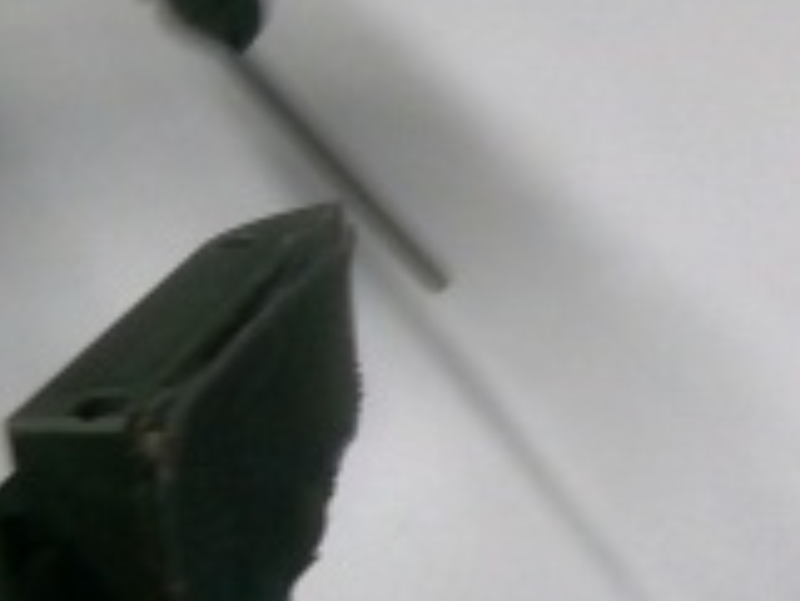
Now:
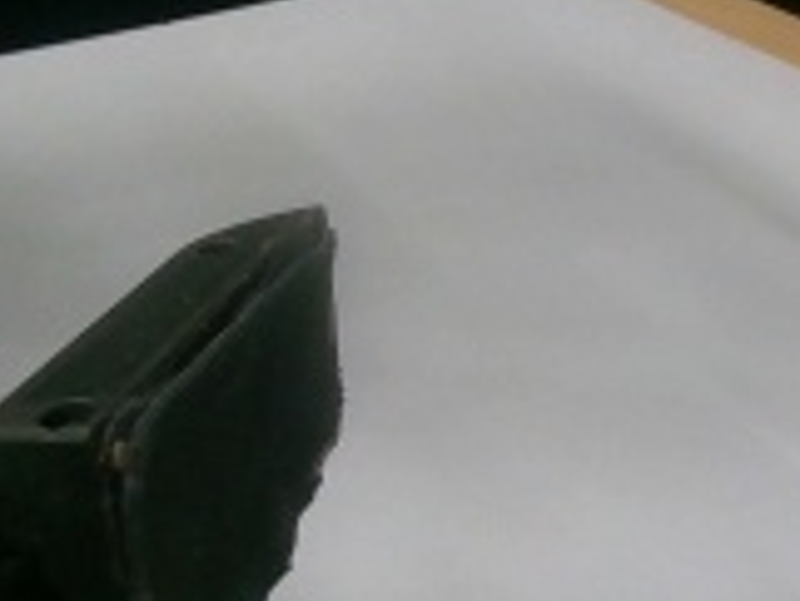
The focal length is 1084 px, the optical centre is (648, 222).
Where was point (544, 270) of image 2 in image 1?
[610, 182]
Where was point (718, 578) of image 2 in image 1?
[754, 471]
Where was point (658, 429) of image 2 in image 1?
[708, 336]
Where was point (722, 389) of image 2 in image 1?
[768, 305]
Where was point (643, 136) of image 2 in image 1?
[708, 58]
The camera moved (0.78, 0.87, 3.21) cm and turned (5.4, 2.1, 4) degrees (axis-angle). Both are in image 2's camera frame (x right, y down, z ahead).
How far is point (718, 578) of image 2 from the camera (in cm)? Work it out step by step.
In image 1: (754, 471)
Lens distortion: small
Corrected for the turn = (754, 471) rotated by (-5.4, -2.1, -4) degrees = (737, 573)
Disparity in x = 737 - 718 = 19 px
Pixels from centre = 737 - 648 = 89 px
Depth = (focal length * move right - pixels from centre * move ahead) / disparity = (1084 * 0.78 - 89 * 3.21) / 19 = (845.52 - 285.69) / 19 = 559.83 / 19 = 29.5 cm
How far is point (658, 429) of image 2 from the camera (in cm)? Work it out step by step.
In image 1: (708, 336)
Lens distortion: small
Corrected for the turn = (708, 336) rotated by (-5.4, -2.1, -4) degrees = (680, 437)
Disparity in x = 680 - 658 = 22 px
Pixels from centre = 680 - 648 = 32 px
Depth = (focal length * move right - pixels from centre * move ahead) / disparity = (1084 * 0.78 - 32 * 3.21) / 22 = (845.52 - 102.72) / 22 = 742.8 / 22 = 33.8 cm
